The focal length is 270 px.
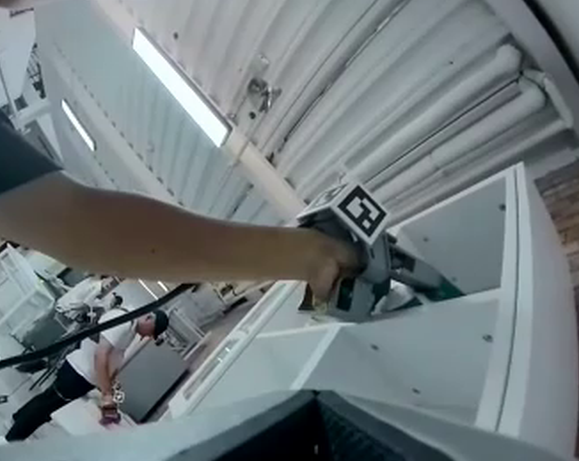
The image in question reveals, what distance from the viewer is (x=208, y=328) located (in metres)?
4.141

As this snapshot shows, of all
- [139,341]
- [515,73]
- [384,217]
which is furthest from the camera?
[139,341]

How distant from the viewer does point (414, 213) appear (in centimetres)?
129.3

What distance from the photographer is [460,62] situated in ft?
3.502

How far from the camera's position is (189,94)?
1.777m

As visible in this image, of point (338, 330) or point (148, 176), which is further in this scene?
point (148, 176)

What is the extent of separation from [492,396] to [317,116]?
1.867m

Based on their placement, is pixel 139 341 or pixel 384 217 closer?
pixel 384 217

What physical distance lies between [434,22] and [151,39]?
6.182 feet

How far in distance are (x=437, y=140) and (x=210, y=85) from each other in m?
1.916

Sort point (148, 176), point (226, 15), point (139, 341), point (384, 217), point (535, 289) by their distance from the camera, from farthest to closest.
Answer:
point (148, 176)
point (139, 341)
point (226, 15)
point (384, 217)
point (535, 289)

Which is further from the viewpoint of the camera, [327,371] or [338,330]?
[338,330]

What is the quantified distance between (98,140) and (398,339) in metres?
5.298

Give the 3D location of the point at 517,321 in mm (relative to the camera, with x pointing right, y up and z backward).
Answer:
(193, -76, -173)

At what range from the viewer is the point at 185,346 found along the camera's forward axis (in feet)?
11.756

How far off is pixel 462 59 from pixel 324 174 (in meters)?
1.213

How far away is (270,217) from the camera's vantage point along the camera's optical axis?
9.137 feet

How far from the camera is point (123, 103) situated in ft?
10.750

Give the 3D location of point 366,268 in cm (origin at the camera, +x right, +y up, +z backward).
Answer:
(8.0, -3.9, -26.8)

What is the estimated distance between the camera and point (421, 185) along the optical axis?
1185 millimetres

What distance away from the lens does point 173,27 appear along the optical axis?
1995 mm

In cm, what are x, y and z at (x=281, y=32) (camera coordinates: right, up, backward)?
(-7.5, 127.3, -153.7)

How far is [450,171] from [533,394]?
3.728ft
